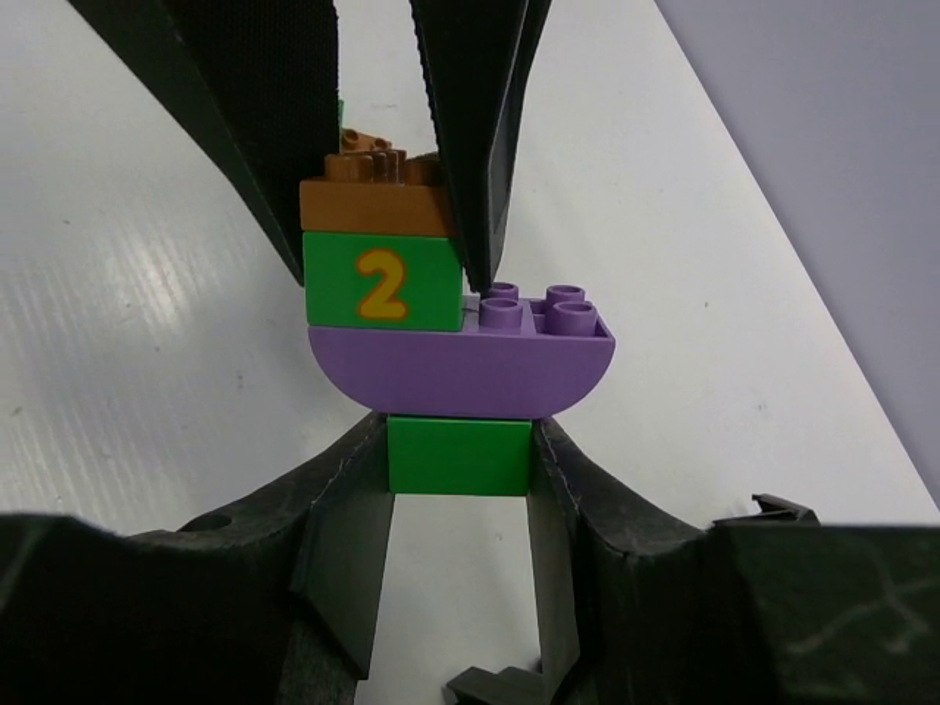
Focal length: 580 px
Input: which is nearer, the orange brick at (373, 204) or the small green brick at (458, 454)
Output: The orange brick is closest.
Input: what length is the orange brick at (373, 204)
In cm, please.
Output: Around 2.6 cm, longest side.
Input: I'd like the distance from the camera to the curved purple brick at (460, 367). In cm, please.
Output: The depth is 11.5 cm.
